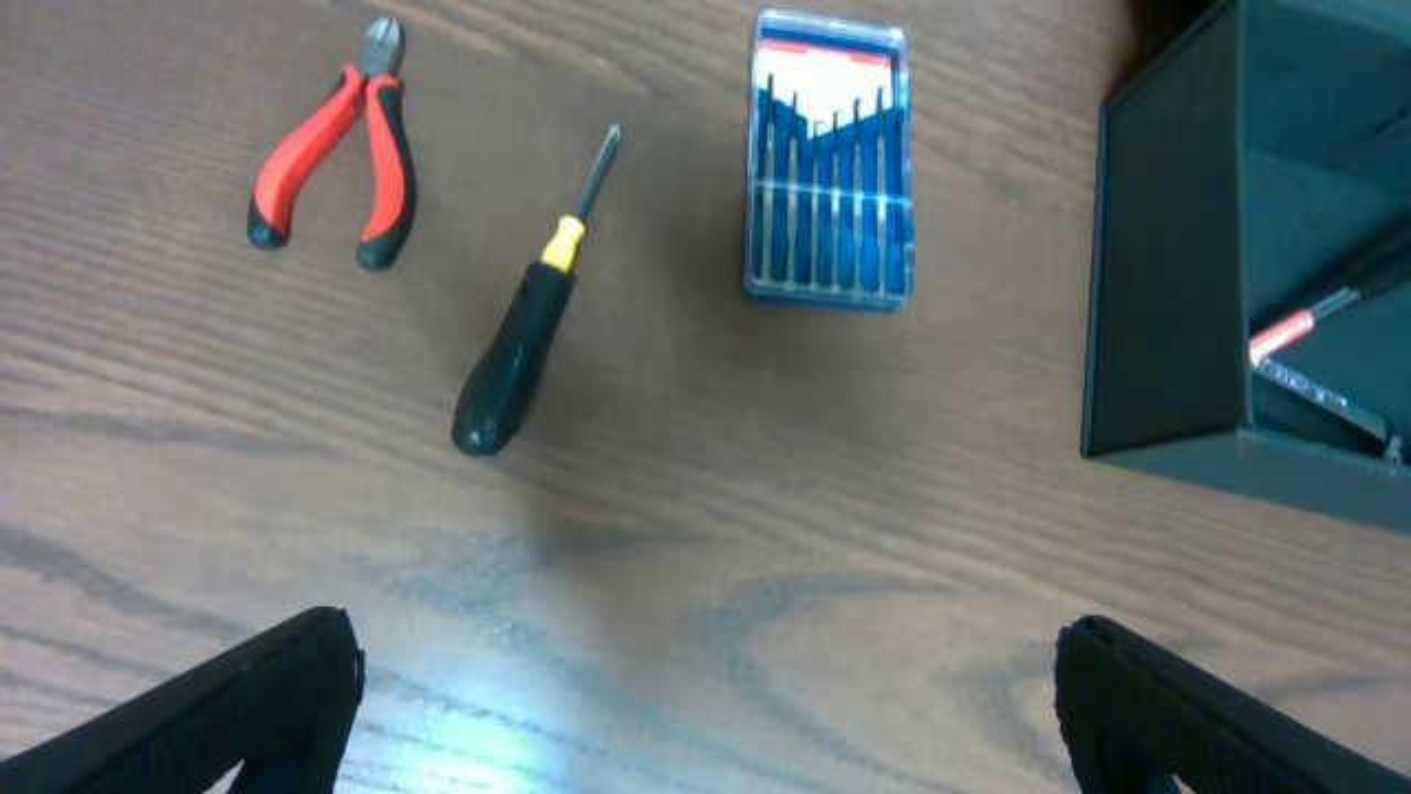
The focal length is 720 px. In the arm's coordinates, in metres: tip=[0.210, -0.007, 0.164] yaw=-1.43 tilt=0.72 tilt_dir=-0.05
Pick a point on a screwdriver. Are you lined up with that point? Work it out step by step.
Screwdriver: pixel (492, 406)
Where the gripper would land, going straight down: (628, 605)
Offset right in the picture ≈ -0.053 m
Offset up in the picture ≈ 0.069 m
Picture right, in the arm's axes = (cos(yaw), sin(yaw)) = (cos(-1.43), sin(-1.43)) = (0.140, -0.990)
Picture up, in the arm's axes = (-sin(yaw), cos(yaw)) = (0.990, 0.140)
Move = offset right × picture right + offset up × picture up = -0.053 × (0.140, -0.990) + 0.069 × (0.990, 0.140) = (0.061, 0.062) m
New position = tip + move = (0.210, -0.007) + (0.061, 0.062) = (0.271, 0.055) m
Length of the move = √(0.061² + 0.062²) = 0.087 m
Lined up (within 0.02 m)? 0.087 ≥ 0.02, so no
